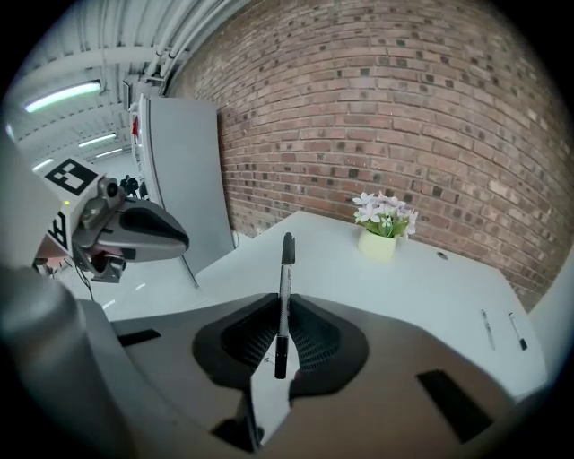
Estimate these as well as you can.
Can you tell how far the spot at pixel 395,212 is from the camera, in centimetres? No need to be exact. Just the number.

34

Is it the spot at pixel 273,246 or the spot at pixel 257,268 that's farther from the camera?

spot at pixel 273,246

I'd like the distance from the camera to the spot at pixel 189,281. Use centimetres. No need to be exact. Just the number.

107

depth from camera for the spot at pixel 195,293
Use centimetres. No need to be exact. Just the number.

105

Quick one: depth of the spot at pixel 182,187, in centimetres? No need to be exact. Just the number.

81

